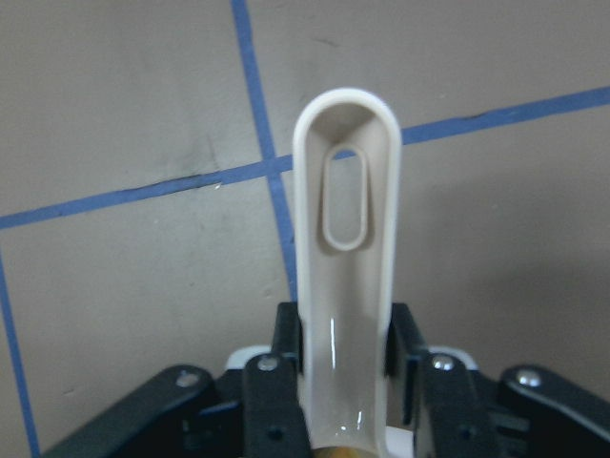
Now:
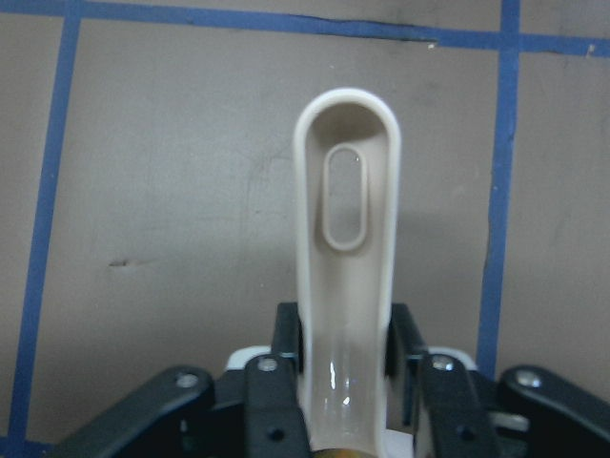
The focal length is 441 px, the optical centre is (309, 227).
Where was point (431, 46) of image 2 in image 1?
[217, 186]
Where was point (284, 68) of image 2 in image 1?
[126, 230]
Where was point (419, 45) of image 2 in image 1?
[209, 188]
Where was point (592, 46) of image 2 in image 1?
hidden
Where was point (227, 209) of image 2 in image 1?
[119, 343]
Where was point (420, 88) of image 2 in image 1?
[219, 221]
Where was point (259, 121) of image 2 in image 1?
[121, 274]
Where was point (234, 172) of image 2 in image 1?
[116, 315]
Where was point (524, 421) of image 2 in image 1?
on the gripper
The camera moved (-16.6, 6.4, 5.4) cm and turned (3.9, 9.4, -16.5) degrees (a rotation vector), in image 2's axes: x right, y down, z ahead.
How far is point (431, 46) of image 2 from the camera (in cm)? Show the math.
Same point in image 1: (217, 186)
Lens distortion: small
With the camera's turn undone = (217, 186) rotated by (-3.9, -9.4, 16.5) degrees = (152, 179)
Disparity in x = 152 - 431 = -279 px
Pixels from centre = 152 - 309 = -157 px
Depth = (focal length · move right - pixels from centre · move ahead) / disparity = (441 · (-16.6) - (-157) · 5.4) / (-279) = (-7320.6 - (-847.8)) / (-279) = -6472.8 / (-279) = 23.2 cm
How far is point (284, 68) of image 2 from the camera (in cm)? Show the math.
Same point in image 1: (126, 230)
Lens distortion: small
With the camera's turn undone = (126, 230) rotated by (-3.9, -9.4, 16.5) degrees = (38, 194)
Disparity in x = 38 - 284 = -246 px
Pixels from centre = 38 - 309 = -271 px
Depth = (focal length · move right - pixels from centre · move ahead) / disparity = (441 · (-16.6) - (-271) · 5.4) / (-246) = (-7320.6 - (-1463.4)) / (-246) = -5857.2 / (-246) = 23.8 cm
